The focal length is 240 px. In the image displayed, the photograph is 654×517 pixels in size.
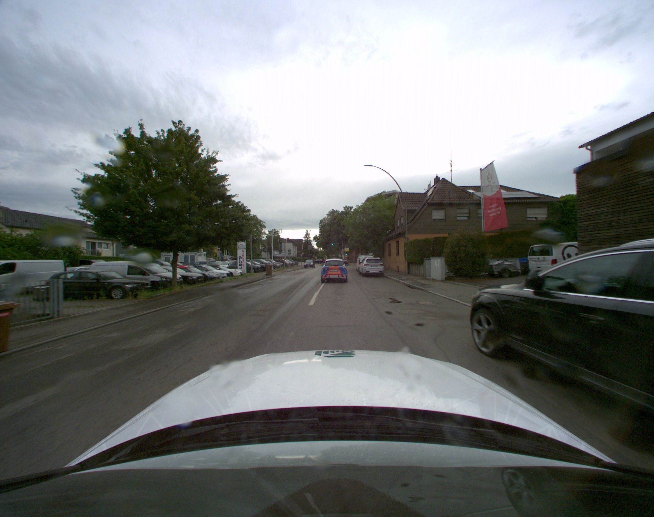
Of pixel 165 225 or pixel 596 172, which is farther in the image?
pixel 165 225

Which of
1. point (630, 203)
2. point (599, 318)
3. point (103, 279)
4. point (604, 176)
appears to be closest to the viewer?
point (599, 318)

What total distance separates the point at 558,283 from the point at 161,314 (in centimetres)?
943

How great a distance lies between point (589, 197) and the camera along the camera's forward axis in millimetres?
6514

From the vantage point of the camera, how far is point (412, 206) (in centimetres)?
2535

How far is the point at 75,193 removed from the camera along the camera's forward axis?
10905 mm

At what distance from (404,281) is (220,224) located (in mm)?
12129

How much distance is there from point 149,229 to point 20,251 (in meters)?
24.6

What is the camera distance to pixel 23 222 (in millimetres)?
31225

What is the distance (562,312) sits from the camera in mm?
2554

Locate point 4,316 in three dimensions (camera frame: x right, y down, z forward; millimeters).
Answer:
(-6074, 1096, 4546)

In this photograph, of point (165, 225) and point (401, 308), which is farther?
point (165, 225)

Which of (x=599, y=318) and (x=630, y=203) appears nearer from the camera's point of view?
(x=599, y=318)

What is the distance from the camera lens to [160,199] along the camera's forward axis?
11.4 m

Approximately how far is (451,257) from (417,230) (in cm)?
719

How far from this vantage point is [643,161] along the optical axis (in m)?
5.39

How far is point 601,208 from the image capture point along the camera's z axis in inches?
246

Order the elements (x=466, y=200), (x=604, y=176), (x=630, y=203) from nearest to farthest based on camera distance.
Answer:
(x=630, y=203)
(x=604, y=176)
(x=466, y=200)

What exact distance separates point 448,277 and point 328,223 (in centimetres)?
6046

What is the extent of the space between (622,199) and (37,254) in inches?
1632

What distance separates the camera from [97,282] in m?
11.2

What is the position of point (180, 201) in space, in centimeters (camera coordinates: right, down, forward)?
(-692, -251, 1121)

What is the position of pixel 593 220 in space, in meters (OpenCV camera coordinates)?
(6.88, -0.95, 6.42)
